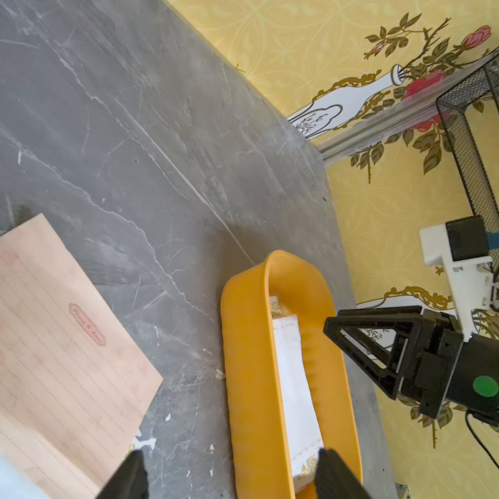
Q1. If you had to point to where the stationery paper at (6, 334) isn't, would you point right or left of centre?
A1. right

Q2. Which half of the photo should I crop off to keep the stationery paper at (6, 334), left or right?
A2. right

